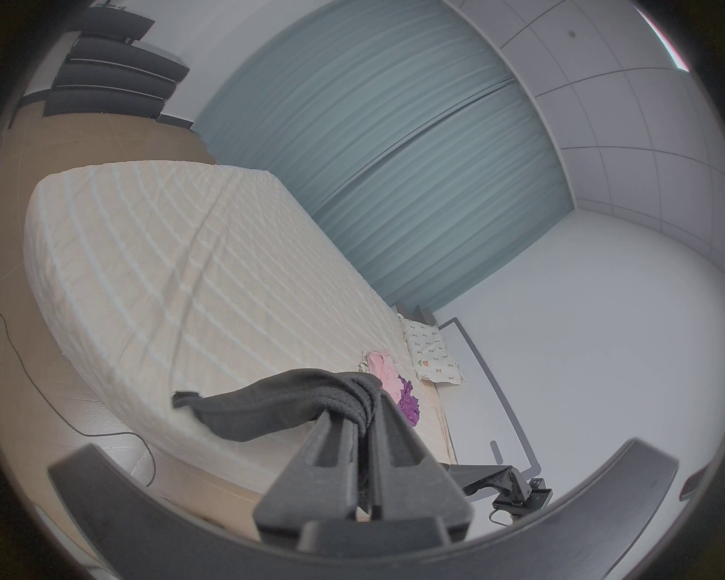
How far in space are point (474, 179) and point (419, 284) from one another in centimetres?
117.7

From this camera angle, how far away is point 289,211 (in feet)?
3.693

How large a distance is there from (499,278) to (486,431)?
4.932 feet

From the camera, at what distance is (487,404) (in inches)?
40.57

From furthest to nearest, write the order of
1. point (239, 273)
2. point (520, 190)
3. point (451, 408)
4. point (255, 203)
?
point (520, 190)
point (451, 408)
point (255, 203)
point (239, 273)

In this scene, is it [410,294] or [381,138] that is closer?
[381,138]

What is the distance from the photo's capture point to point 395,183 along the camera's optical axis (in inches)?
62.17

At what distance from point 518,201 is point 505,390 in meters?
1.798

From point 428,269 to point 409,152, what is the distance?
1126mm

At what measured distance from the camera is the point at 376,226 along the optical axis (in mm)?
1756

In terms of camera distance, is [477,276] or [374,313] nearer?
[374,313]

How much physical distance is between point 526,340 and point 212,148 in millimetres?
3259

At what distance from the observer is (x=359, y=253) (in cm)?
187.5

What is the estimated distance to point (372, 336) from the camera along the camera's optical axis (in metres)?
1.075

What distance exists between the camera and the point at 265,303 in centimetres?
55.6

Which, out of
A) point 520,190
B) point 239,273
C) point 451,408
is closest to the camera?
point 239,273

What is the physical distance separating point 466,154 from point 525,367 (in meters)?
1.810

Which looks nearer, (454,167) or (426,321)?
(454,167)

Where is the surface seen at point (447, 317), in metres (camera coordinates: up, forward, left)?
(-0.292, 1.962, -0.906)

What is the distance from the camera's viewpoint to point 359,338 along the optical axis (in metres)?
0.930

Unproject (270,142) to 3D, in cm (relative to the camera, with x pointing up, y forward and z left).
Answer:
(133.4, 141.1, 81.6)

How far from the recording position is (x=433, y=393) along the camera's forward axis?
131.4cm

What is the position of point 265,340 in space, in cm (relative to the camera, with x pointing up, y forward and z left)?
(-13.2, 47.9, 25.3)
